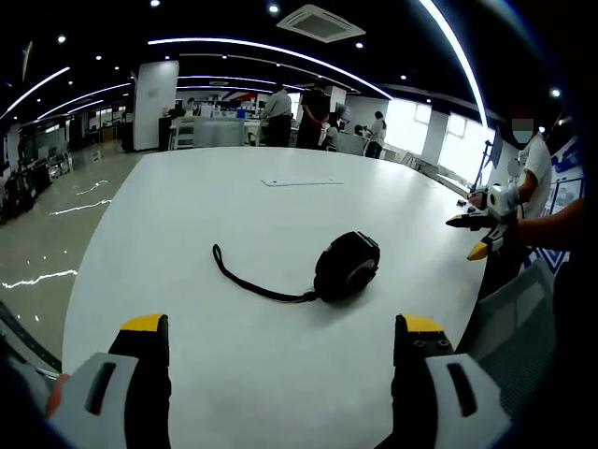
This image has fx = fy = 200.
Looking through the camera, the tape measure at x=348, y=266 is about 21.5 cm away.
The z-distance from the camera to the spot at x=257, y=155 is 87.0 cm.
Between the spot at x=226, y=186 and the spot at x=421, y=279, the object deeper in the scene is the spot at x=226, y=186.
